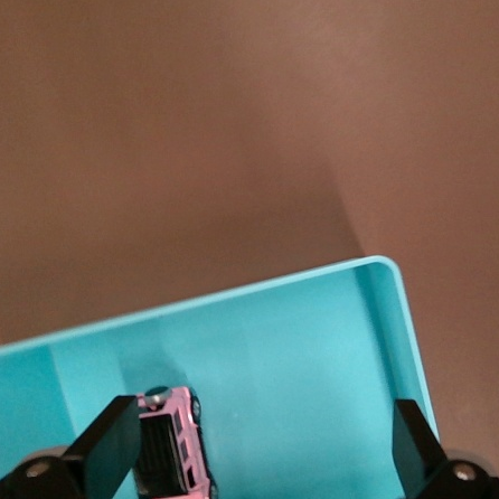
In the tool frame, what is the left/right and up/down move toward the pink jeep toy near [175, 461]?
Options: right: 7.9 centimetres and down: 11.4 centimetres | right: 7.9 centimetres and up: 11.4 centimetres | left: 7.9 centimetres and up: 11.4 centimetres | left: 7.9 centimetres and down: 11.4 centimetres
left: 7.9 centimetres and down: 11.4 centimetres
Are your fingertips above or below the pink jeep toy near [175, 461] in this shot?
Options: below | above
above
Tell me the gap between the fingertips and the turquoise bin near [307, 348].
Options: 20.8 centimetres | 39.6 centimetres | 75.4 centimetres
20.8 centimetres
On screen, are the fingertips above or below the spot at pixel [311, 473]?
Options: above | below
above
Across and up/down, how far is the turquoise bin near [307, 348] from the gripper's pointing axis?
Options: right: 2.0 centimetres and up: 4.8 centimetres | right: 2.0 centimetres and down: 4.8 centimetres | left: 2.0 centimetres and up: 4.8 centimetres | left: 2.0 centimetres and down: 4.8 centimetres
right: 2.0 centimetres and down: 4.8 centimetres
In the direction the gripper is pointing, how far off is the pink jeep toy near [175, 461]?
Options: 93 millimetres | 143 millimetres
143 millimetres
